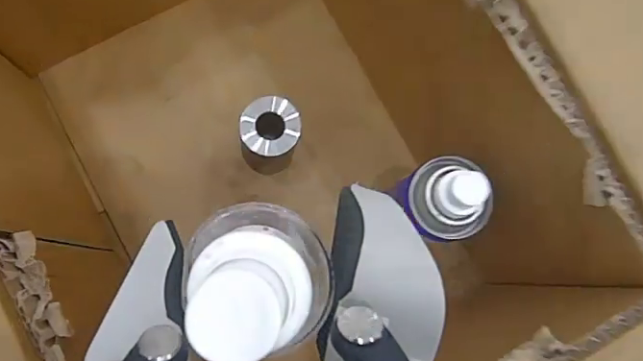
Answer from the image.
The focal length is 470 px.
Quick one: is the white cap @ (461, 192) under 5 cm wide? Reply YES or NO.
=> YES
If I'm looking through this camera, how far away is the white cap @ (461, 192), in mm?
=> About 216 mm from the camera.
